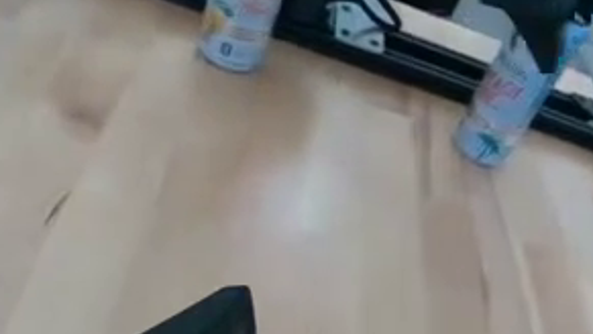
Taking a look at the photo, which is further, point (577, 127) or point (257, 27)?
point (577, 127)

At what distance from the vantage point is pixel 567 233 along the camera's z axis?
22.21 inches

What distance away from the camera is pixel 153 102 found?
522mm

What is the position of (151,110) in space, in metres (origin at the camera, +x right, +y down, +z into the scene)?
(-0.103, -0.040, 0.514)

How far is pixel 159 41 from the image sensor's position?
0.587m

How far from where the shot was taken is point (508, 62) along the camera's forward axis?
54.6 cm

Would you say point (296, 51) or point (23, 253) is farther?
point (296, 51)

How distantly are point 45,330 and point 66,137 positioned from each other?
0.152m

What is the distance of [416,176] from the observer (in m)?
0.557

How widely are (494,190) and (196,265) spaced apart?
11.43 inches

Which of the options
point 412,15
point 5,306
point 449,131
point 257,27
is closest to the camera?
point 5,306

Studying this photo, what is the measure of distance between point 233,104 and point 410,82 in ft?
0.681

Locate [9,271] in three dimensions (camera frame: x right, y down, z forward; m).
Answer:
(-0.149, 0.056, 0.375)

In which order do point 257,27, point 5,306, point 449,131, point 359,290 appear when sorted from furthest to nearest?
point 449,131
point 257,27
point 359,290
point 5,306

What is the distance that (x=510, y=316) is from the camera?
45.9 cm

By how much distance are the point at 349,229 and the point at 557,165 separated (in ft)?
0.937

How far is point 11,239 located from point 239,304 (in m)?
0.325

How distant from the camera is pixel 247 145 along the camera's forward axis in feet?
1.698

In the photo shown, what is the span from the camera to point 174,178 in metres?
0.467

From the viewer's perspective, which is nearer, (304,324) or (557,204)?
(304,324)

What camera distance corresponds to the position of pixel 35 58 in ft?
1.701

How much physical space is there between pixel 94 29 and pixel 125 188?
181mm

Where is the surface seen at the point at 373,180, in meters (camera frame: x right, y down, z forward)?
(0.064, 0.011, 0.534)
